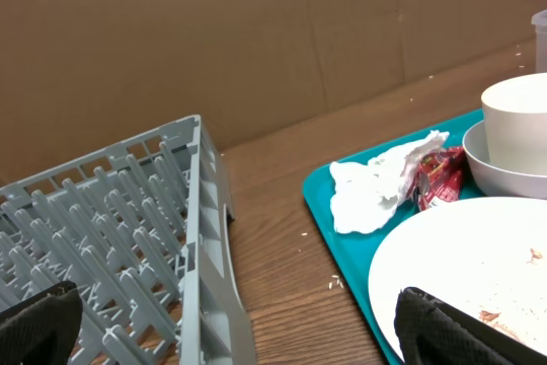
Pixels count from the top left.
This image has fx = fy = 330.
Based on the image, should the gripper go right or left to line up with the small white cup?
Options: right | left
right
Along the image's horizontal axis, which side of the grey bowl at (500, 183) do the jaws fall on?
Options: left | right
left
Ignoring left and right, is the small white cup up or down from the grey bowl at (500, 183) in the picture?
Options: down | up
up
